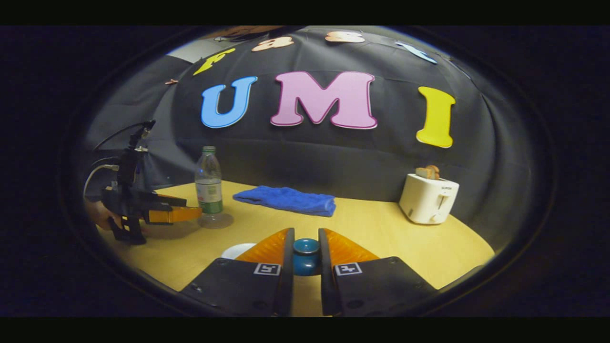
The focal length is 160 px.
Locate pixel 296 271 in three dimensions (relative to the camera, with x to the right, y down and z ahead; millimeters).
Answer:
(-8, 85, 95)

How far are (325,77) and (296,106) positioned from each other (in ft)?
0.660

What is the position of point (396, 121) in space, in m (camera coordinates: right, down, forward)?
(0.350, -0.239, 0.478)

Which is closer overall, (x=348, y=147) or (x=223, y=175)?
(x=348, y=147)

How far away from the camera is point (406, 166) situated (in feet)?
1.687

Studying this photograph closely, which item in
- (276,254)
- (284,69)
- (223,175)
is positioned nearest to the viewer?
(276,254)

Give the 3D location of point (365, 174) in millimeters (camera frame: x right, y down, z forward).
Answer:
(238, -4, 575)

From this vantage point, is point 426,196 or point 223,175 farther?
point 223,175

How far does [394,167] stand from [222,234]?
63.0 centimetres

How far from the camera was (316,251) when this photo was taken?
0.108m

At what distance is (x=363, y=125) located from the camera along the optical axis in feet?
1.704

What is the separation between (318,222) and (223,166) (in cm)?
61.5

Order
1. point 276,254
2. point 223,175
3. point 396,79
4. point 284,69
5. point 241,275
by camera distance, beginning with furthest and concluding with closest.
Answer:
1. point 223,175
2. point 284,69
3. point 396,79
4. point 276,254
5. point 241,275

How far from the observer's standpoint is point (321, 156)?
0.601m

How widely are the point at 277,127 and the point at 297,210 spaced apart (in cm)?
39.3

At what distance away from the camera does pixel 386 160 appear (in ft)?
1.756

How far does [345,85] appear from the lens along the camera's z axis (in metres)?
0.501

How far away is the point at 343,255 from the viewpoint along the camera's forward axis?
88mm

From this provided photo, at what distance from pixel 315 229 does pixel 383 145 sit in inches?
16.84

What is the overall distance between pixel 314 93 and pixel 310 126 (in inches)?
6.52

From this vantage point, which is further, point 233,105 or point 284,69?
point 233,105

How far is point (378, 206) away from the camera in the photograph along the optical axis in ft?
1.763

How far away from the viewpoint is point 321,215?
1.491 ft
